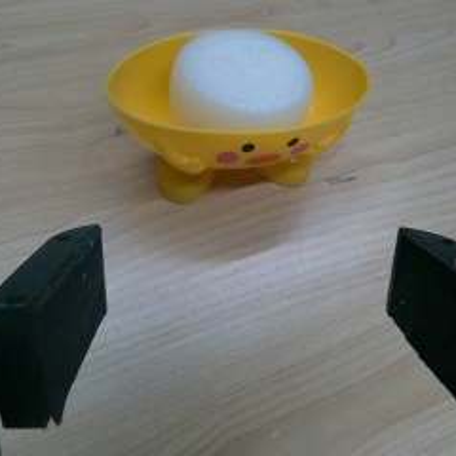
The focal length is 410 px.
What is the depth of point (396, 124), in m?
0.271
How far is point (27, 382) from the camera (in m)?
0.067
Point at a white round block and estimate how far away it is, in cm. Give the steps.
Pixel: (242, 78)
Edge pixels: (171, 80), (312, 80)
Span in the image = 312 − 171 = 141 px
Real span ≈ 6.3 cm
Depth = focal length × real span / span in the image = 410 × 6.3 / 141 = 18.3 cm
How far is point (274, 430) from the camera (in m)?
0.162
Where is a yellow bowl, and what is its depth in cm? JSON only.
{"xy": [196, 151], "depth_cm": 17.7}
